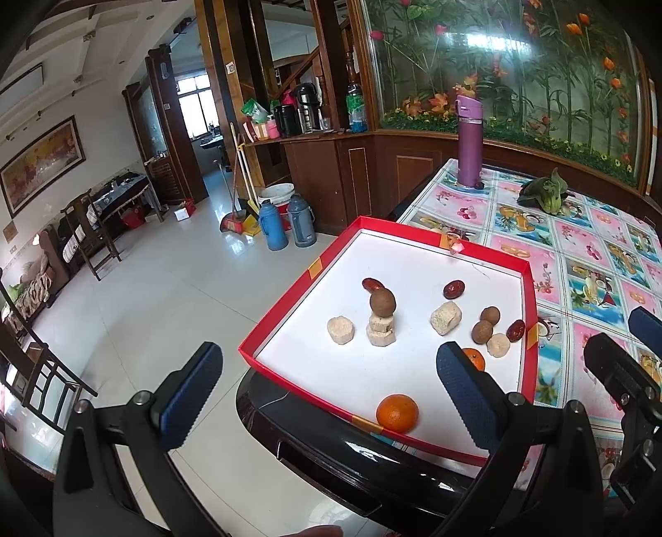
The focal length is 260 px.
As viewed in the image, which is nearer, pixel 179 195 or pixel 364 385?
pixel 364 385

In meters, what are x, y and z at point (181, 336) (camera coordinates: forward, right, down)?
(1.303, -0.880, 0.383)

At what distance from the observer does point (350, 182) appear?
1548 mm

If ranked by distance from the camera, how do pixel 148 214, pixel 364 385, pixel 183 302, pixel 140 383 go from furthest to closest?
pixel 148 214 > pixel 183 302 > pixel 140 383 > pixel 364 385

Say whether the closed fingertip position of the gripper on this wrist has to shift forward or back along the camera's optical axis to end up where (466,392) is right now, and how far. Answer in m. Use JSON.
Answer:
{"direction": "back", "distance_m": 0.053}

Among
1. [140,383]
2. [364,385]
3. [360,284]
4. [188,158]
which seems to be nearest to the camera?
[364,385]

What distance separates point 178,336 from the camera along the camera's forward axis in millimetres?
1312

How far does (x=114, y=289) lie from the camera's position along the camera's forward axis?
183.3 cm

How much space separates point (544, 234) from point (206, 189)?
382.5 cm

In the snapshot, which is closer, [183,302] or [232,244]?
[183,302]

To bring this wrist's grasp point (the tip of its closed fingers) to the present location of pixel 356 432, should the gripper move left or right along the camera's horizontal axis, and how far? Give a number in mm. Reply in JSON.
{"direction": "right", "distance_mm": 23}

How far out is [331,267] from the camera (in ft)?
1.09

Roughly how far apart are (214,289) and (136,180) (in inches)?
98.10

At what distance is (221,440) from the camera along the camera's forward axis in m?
0.83

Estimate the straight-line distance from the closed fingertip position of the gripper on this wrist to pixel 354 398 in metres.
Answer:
0.10

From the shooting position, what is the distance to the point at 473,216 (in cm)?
41.8

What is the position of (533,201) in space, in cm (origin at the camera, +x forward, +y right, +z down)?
(40.8, 45.0, -15.6)

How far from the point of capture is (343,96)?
132.7 cm

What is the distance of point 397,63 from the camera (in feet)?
3.46

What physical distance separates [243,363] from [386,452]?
1120 millimetres

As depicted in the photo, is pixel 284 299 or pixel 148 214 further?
pixel 148 214

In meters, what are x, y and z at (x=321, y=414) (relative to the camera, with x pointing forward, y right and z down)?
(0.193, -0.006, 0.122)

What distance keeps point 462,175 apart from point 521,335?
18.07 inches

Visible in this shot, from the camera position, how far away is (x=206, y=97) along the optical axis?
3811 millimetres

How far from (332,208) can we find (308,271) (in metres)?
1.48

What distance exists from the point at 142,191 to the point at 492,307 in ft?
12.06

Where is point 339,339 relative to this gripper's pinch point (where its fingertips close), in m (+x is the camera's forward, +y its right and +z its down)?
(0.107, 0.011, 0.029)
